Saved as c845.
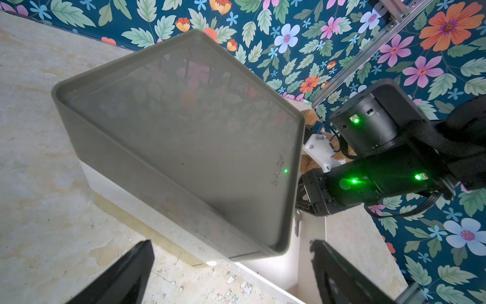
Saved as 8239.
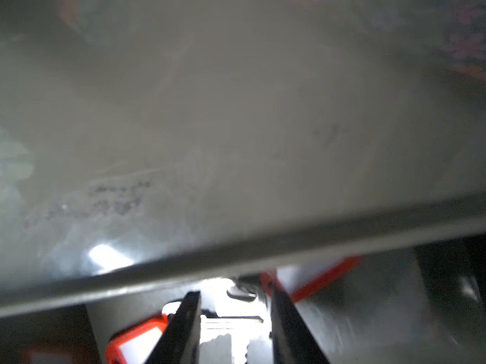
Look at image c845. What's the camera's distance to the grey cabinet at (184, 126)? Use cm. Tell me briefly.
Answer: Roughly 15.4 cm from the viewpoint.
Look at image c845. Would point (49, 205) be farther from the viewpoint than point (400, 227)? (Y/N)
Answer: N.
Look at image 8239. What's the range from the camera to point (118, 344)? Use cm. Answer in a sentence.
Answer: That's 12.7 cm.
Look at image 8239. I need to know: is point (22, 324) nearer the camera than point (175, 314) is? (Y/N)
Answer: N.
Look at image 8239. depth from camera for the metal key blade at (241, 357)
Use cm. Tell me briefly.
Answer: Looks like 11.9 cm.
